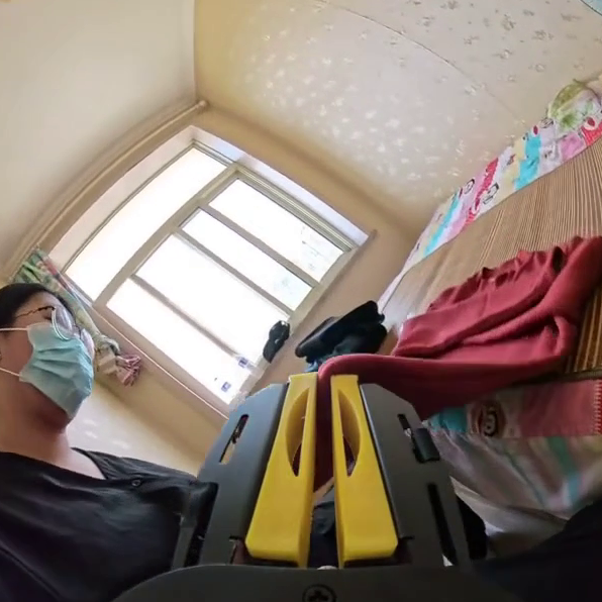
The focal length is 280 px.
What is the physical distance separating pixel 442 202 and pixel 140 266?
201.0 centimetres

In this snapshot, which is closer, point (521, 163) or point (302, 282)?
point (521, 163)

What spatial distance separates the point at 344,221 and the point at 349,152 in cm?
48.6

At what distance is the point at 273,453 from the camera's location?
0.246 feet

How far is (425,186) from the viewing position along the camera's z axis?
1.68m

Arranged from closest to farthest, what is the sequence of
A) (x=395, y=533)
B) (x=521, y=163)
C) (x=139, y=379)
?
(x=395, y=533) → (x=521, y=163) → (x=139, y=379)

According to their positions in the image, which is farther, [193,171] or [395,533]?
[193,171]

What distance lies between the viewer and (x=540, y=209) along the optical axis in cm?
55.2

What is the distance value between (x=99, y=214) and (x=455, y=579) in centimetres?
246.7

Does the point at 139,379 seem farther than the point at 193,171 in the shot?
No

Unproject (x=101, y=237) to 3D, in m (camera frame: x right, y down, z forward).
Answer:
(-1.452, -0.555, 1.848)

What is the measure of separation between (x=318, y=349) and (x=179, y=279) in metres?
1.31

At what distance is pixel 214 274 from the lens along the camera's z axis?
74.64 inches

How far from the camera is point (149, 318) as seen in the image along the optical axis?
68.26 inches

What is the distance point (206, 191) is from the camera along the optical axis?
2.09 metres

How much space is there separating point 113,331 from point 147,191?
113.1 centimetres

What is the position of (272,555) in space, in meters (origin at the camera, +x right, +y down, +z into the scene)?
(-0.008, 0.055, 0.046)

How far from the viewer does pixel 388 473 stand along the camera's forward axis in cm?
6.4

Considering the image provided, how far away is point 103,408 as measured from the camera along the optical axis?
1.19 m

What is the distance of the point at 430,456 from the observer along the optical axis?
0.07 meters

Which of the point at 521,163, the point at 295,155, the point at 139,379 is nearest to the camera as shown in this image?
the point at 521,163

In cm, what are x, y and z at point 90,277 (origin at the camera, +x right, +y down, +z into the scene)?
(-147.5, -26.2, 174.3)

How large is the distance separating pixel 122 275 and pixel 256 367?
1.14 meters
